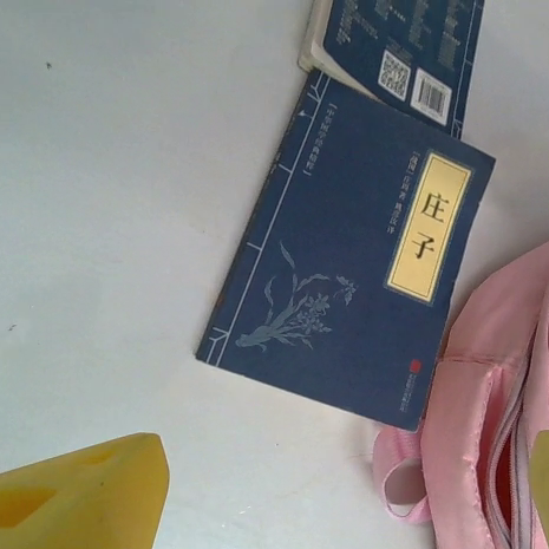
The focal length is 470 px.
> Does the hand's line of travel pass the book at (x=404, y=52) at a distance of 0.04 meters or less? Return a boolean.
false
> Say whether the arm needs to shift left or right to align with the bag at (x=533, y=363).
right
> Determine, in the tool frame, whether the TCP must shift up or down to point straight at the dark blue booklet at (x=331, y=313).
down
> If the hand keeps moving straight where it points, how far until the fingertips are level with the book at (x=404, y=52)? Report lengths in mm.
283
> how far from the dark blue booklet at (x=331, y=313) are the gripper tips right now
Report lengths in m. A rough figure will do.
0.18
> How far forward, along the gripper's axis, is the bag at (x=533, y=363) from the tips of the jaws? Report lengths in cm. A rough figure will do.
16
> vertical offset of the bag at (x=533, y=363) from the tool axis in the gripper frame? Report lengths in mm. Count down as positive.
88
